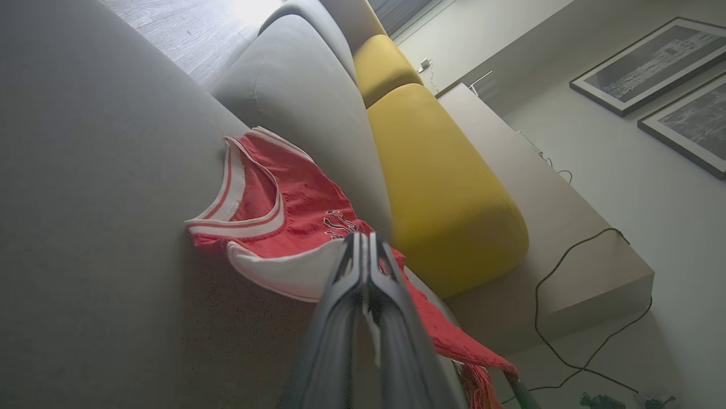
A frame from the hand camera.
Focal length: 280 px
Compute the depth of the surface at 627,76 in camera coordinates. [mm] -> 1357 millimetres
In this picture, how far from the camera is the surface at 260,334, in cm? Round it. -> 23 centimetres
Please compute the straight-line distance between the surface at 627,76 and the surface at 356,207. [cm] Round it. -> 165 centimetres
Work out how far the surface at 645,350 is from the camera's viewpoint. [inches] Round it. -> 31 inches
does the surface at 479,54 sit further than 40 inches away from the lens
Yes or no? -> yes
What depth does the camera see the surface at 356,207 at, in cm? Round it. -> 72 centimetres
